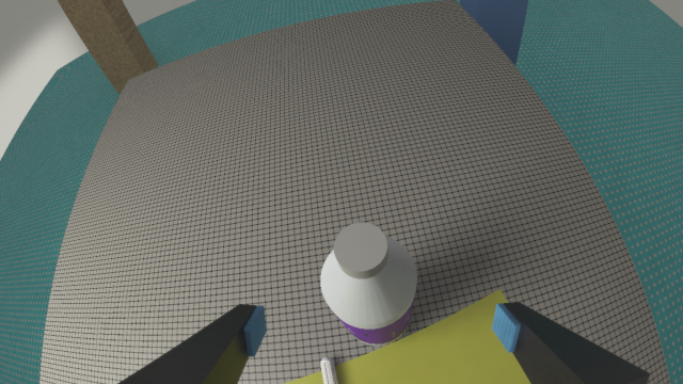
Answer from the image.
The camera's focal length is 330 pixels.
Q: Please tell me the depth of the bottle at pixel (375, 291) as seen from the camera.
(A) 19 cm (B) 60 cm (C) 34 cm
A: (A) 19 cm
Q: Please tell me the depth of pixel (134, 139) as seen from the camera.
(A) 29 cm (B) 57 cm
A: (B) 57 cm
Q: Please tell me the depth of pixel (268, 44) as seen from the camera.
(A) 7 cm (B) 67 cm (C) 15 cm (D) 32 cm
A: (B) 67 cm
Q: Please tell me the depth of pixel (226, 114) as seen from the camera.
(A) 16 cm (B) 8 cm (C) 29 cm (D) 55 cm
A: (D) 55 cm
Q: Please tell me the depth of pixel (43, 259) as seen from the camera.
(A) 163 cm (B) 62 cm (C) 100 cm (D) 264 cm
A: (A) 163 cm
